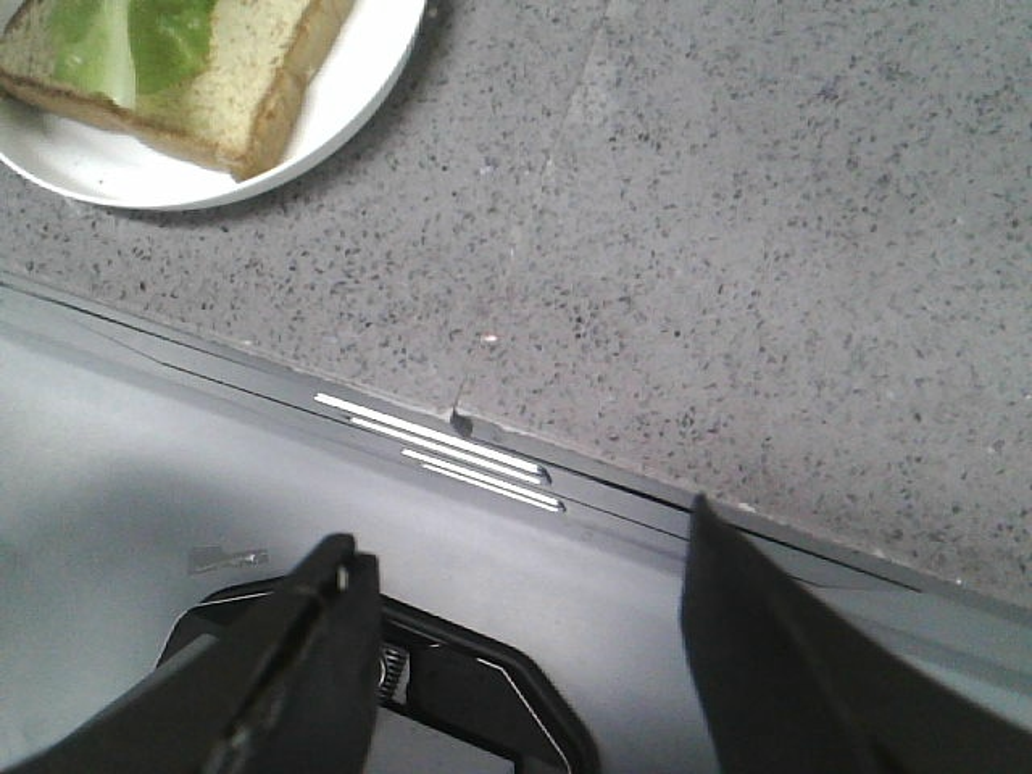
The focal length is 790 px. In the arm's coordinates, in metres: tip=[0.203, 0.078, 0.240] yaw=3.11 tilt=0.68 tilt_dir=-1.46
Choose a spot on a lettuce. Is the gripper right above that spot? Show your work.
Lettuce: at (123, 49)
Spot straight below the gripper: (616, 620)
Error right in the image ≈ -0.133 m
Error up in the image ≈ 0.171 m
Image right, in the arm's axes = (cos(yaw), sin(yaw)) = (cos(3.11), sin(3.11)) = (-1.000, 0.032)
Image up, in the arm's axes = (-sin(yaw), cos(yaw)) = (-0.032, -1.000)
Move = error right × image right + error up × image up = -0.133 × (-1.000, 0.032) + 0.171 × (-0.032, -1.000) = (0.128, -0.175) m
Goal = tip + move = (0.203, 0.078) + (0.128, -0.175) = (0.331, -0.097) m
Distance to move = √(0.128² + (-0.175)²) = 0.217 m
Lined up (within 0.02 m)? 0.217 ≥ 0.02, so no
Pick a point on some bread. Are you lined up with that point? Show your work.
Bread: at (228, 120)
Spot straight below the gripper: (616, 620)
Error right in the image ≈ -0.109 m
Error up in the image ≈ 0.158 m
Image right, in the arm's axes = (cos(yaw), sin(yaw)) = (cos(3.11), sin(3.11)) = (-1.000, 0.032)
Image up, in the arm's axes = (-sin(yaw), cos(yaw)) = (-0.032, -1.000)
Move = error right × image right + error up × image up = -0.109 × (-1.000, 0.032) + 0.158 × (-0.032, -1.000) = (0.104, -0.161) m
Goal = tip + move = (0.203, 0.078) + (0.104, -0.161) = (0.307, -0.083) m
Distance to move = √(0.104² + (-0.161)²) = 0.192 m
Lined up (within 0.02 m)? 0.192 ≥ 0.02, so no
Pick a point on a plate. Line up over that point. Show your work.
Plate: at (84, 162)
Spot straight below the gripper: (616, 620)
Error right in the image ≈ -0.172 m
Error up in the image ≈ 0.158 m
Image right, in the arm's axes = (cos(yaw), sin(yaw)) = (cos(3.11), sin(3.11)) = (-1.000, 0.032)
Image up, in the arm's axes = (-sin(yaw), cos(yaw)) = (-0.032, -1.000)
Move = error right × image right + error up × image up = -0.172 × (-1.000, 0.032) + 0.158 × (-0.032, -1.000) = (0.167, -0.164) m
Goal = tip + move = (0.203, 0.078) + (0.167, -0.164) = (0.370, -0.086) m
Distance to move = √(0.167² + (-0.164)²) = 0.234 m
Lined up before the move (within 0.02 m)? 0.234 ≥ 0.02, so no
